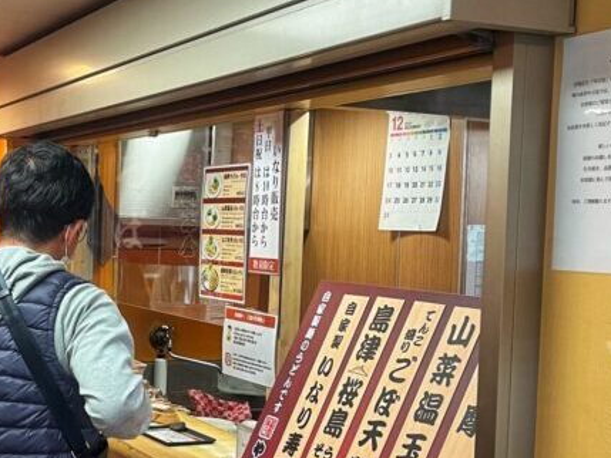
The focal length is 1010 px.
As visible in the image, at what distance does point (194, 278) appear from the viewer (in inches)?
127

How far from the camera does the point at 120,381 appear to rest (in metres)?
1.79

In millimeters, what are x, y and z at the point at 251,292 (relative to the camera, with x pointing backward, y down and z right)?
(-2869, 181, -155)

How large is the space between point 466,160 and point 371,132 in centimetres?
37

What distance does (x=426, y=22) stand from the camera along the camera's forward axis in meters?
1.58

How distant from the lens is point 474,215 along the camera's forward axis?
2.60 metres

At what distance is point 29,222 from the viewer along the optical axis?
1.94m

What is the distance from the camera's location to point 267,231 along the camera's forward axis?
281 centimetres

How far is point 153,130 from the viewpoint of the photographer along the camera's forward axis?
3.02 m

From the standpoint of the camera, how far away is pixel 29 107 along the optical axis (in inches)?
133

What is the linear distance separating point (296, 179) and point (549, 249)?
1195 millimetres

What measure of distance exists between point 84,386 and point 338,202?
1.30m

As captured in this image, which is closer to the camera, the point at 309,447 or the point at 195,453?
the point at 309,447

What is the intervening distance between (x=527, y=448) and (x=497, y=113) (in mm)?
536

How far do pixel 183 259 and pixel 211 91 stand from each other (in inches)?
39.7

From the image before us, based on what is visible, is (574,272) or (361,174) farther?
(361,174)

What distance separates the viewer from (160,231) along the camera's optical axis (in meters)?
3.46

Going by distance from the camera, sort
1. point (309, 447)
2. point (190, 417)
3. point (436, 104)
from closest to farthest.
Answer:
point (309, 447), point (436, 104), point (190, 417)

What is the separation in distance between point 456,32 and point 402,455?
75 centimetres

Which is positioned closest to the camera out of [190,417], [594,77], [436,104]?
[594,77]

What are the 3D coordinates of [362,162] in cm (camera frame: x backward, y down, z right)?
(-291, -19, 16)

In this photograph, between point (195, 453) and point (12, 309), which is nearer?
point (12, 309)

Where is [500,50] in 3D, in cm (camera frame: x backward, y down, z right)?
(-163, -28, 31)
